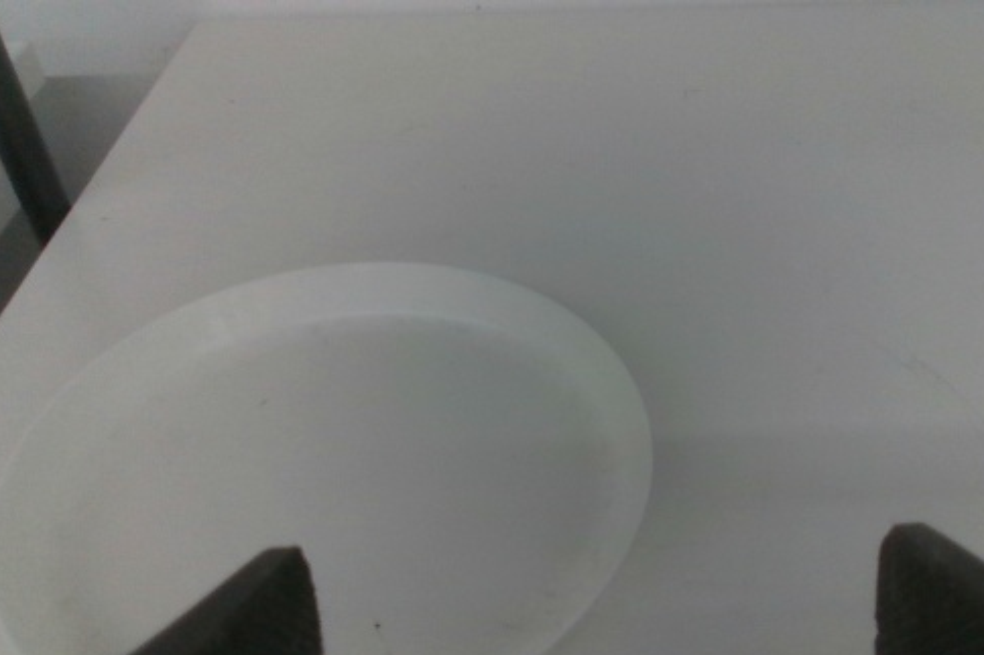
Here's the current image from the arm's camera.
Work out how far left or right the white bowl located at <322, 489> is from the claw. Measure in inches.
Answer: Left: 3.2 inches.
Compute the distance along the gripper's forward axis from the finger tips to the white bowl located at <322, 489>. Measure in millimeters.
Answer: 150 millimeters.
